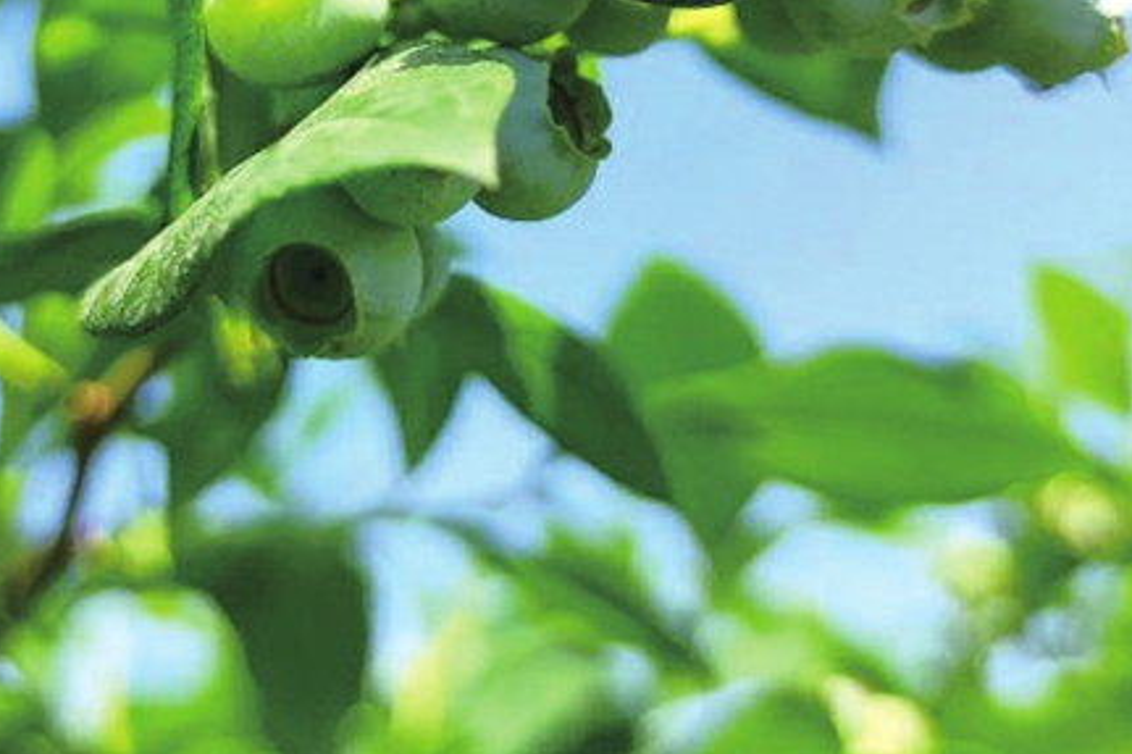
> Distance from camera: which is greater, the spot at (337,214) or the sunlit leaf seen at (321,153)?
It would be the spot at (337,214).
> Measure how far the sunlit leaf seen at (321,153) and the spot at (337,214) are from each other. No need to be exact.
Around 0.03 meters.
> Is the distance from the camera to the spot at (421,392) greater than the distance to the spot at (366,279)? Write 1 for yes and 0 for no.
1
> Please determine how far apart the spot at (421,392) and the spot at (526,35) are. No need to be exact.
About 0.05 meters.
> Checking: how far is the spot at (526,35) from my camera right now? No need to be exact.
Somewhere near 0.20 meters.
